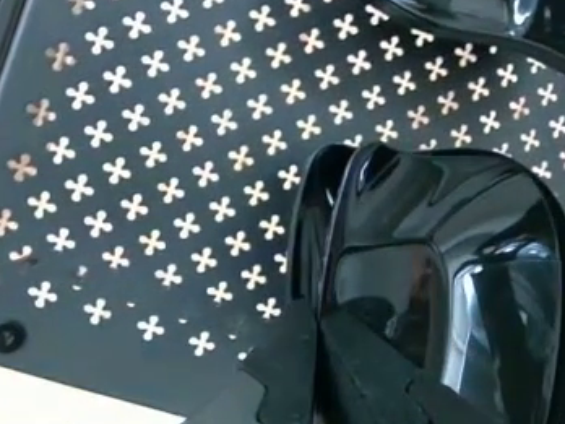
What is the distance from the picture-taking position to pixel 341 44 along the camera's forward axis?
0.527 ft

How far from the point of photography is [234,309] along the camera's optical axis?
6.25 inches

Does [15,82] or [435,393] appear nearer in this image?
[435,393]

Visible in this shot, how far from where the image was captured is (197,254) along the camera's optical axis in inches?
6.13

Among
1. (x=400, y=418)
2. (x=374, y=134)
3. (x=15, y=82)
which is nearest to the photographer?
(x=400, y=418)

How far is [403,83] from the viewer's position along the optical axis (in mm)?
165

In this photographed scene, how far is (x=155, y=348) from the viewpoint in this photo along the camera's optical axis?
0.155m

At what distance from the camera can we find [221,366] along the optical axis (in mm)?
159

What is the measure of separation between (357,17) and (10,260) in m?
0.123

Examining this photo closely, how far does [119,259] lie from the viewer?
5.94 inches

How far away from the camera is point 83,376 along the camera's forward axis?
0.151m

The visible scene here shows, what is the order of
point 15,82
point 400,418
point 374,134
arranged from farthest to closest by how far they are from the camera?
1. point 374,134
2. point 15,82
3. point 400,418

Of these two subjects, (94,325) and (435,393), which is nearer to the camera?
(435,393)

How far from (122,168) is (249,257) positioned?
0.045 m

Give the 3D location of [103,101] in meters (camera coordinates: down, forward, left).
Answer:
(-0.031, 0.147, 0.050)

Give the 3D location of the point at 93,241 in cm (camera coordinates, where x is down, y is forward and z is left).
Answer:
(0.8, 14.9, 5.4)

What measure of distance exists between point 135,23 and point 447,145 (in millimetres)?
100

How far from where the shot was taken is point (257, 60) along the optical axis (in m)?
0.156

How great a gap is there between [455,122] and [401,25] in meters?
0.034

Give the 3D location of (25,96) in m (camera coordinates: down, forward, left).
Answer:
(-0.031, 0.142, 0.070)

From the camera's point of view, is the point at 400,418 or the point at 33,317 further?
the point at 33,317

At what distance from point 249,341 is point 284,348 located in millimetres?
82
